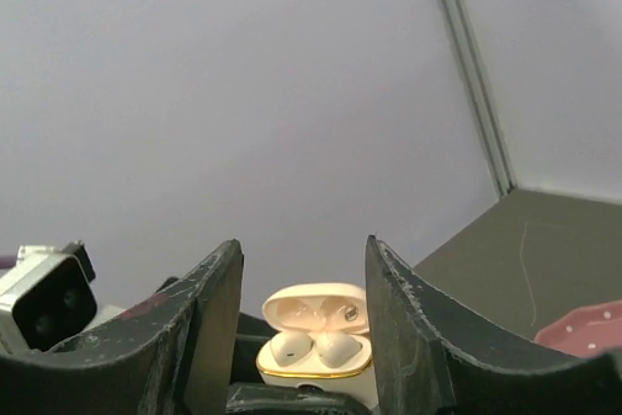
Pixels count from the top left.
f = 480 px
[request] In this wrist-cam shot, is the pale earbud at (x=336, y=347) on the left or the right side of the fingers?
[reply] right
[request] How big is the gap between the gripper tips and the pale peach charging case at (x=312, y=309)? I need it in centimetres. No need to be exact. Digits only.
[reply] 7
